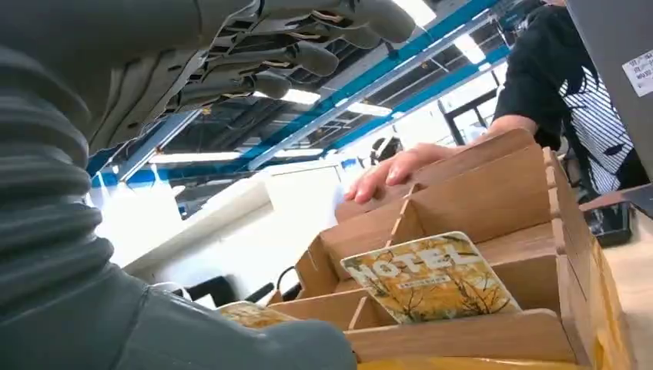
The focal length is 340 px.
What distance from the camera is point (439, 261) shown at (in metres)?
0.113

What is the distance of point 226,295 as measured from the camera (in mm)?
974

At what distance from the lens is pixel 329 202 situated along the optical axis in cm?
64.5
